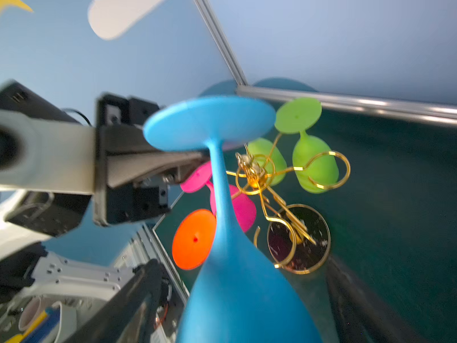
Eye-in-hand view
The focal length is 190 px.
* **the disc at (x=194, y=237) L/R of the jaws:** left
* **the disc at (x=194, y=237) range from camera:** 11 inches
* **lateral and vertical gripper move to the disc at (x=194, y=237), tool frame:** 2 inches to the left and 5 inches down
